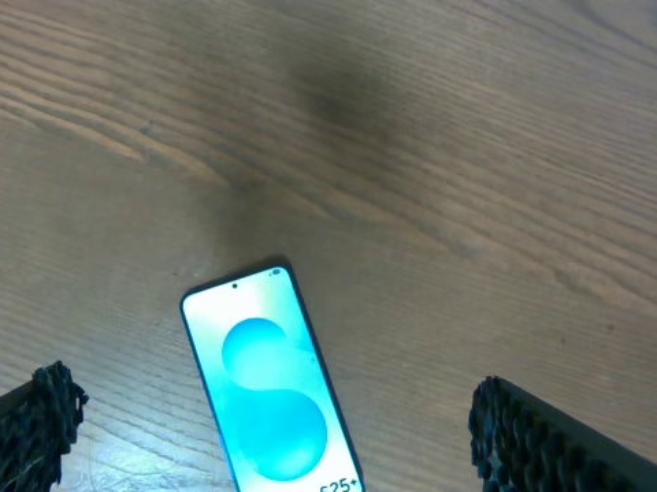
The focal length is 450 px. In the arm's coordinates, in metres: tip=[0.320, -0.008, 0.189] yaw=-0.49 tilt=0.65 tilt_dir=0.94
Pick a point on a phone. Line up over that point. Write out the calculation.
Phone: at (288, 446)
Spot straight below the gripper: (240, 356)
Error right in the picture ≈ 0.030 m
Error up in the picture ≈ -0.054 m
Picture right, in the arm's axes = (cos(yaw), sin(yaw)) = (cos(-0.49), sin(-0.49)) = (0.882, -0.471)
Picture up, in the arm's axes = (-sin(yaw), cos(yaw)) = (0.471, 0.882)
Move = error right * picture right + error up * picture up = 0.030 * (0.882, -0.471) + (-0.054) * (0.471, 0.882) = (0.001, -0.062) m
Target = tip + move = (0.320, -0.008) + (0.001, -0.062) = (0.321, -0.070) m
Distance to move = sqrt(0.001^2 + (-0.062)^2) = 0.062 m
Lined up before the move (within 0.02 m)? 0.062 >= 0.02, so no
